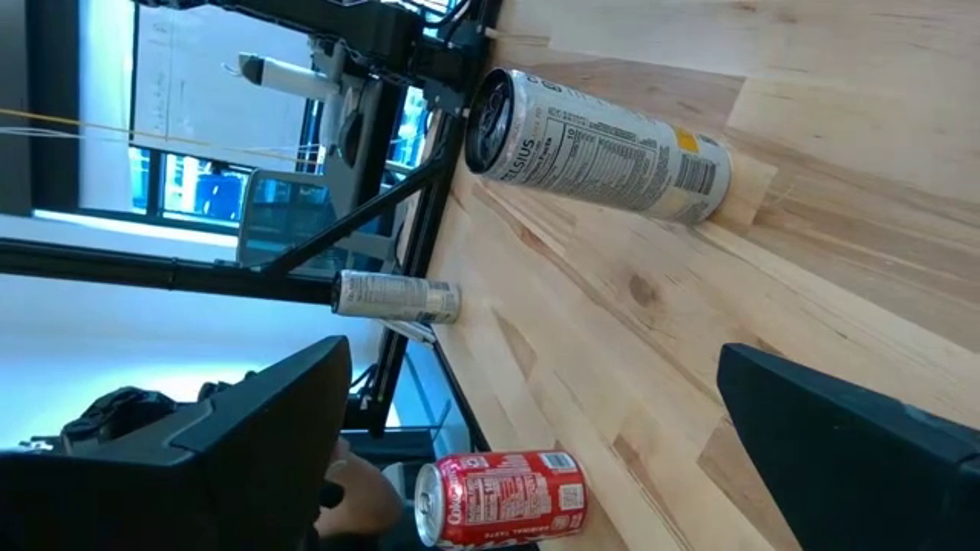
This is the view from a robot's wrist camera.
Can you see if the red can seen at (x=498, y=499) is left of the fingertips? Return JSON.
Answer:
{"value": true}
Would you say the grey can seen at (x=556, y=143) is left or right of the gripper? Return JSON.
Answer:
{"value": "right"}
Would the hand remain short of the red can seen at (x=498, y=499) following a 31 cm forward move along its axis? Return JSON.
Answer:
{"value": false}
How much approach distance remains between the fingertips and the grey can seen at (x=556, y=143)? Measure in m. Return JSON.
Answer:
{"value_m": 0.161}
